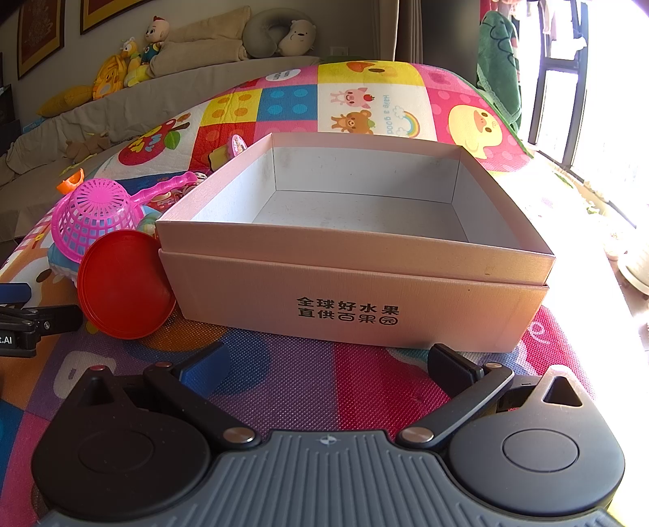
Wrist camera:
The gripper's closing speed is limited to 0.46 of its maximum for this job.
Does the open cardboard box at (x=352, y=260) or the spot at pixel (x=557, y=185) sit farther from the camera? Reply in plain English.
The spot at pixel (x=557, y=185) lies farther out.
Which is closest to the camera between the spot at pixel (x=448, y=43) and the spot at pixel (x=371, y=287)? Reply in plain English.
Should be the spot at pixel (x=371, y=287).
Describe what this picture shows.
A robot gripper faces an open, empty pink box on a colourful cartoon-patterned mat, with some toys beside it and a sofa behind.
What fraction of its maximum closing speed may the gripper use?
The gripper may use up to 0.46 of its maximum closing speed.
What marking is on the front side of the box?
Dark Chinese characters
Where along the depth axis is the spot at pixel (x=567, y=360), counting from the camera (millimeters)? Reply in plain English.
I'd say 143 mm.
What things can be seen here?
There is an open pink box, a red round dish or lid, a pink toy strainer with a handle, a colourful mat, a sofa with cushions and plush toys, framed pictures and a black gripper.
